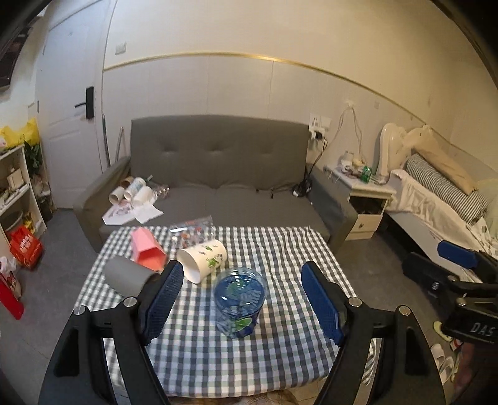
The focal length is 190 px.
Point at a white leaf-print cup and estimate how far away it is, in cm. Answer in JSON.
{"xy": [204, 257], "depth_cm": 34.1}
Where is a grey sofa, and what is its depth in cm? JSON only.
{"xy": [218, 162], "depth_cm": 115.5}
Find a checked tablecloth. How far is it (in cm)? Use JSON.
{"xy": [280, 249], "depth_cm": 45.0}
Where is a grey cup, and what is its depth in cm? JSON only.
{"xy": [129, 276], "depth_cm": 26.8}
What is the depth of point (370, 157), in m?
1.345
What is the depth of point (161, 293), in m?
0.081
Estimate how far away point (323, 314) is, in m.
0.077
